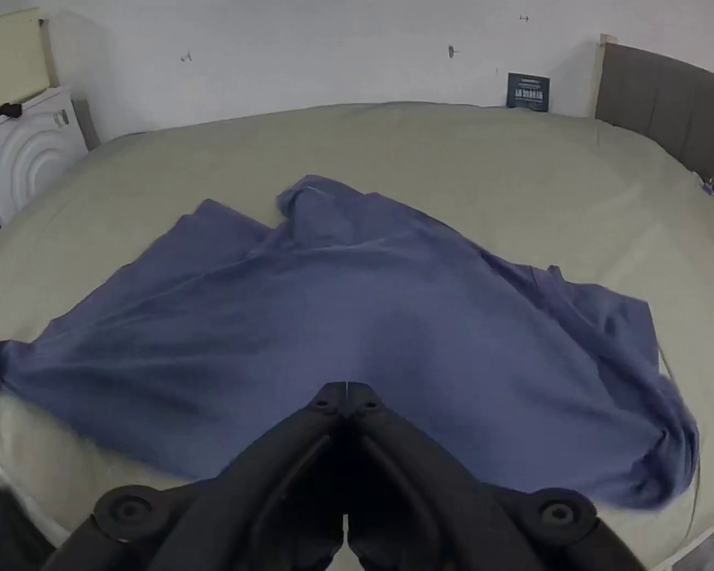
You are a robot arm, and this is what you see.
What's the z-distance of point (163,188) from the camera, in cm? 50.3
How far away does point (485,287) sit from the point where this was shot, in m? 0.288
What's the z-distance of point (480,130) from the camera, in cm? 64.0
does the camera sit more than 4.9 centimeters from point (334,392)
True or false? True
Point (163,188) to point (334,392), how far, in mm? 585
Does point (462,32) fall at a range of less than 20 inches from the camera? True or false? False
